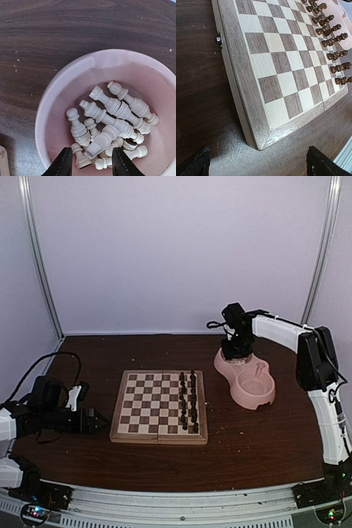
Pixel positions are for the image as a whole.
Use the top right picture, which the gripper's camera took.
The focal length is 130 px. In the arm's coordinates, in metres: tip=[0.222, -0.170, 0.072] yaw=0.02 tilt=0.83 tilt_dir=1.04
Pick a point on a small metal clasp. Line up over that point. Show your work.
Small metal clasp: pixel (219, 39)
Going straight down, the gripper lands at: (232, 141)
Gap right in the image ≈ -0.029 m
Gap up in the image ≈ 0.126 m
Image right, in the arm's axes = (cos(yaw), sin(yaw)) = (cos(0.02), sin(0.02)) = (1.000, 0.020)
Image up, in the arm's axes = (-sin(yaw), cos(yaw)) = (-0.020, 1.000)
Move = gap right × image right + gap up × image up = -0.029 × (1.000, 0.020) + 0.126 × (-0.020, 1.000) = (-0.032, 0.125) m
Target = tip + move = (0.222, -0.170) + (-0.032, 0.125) = (0.190, -0.045) m
Length of the move = √((-0.032)² + 0.125²) = 0.129 m
Lined up before the move (within 0.02 m)? 0.129 ≥ 0.02, so no
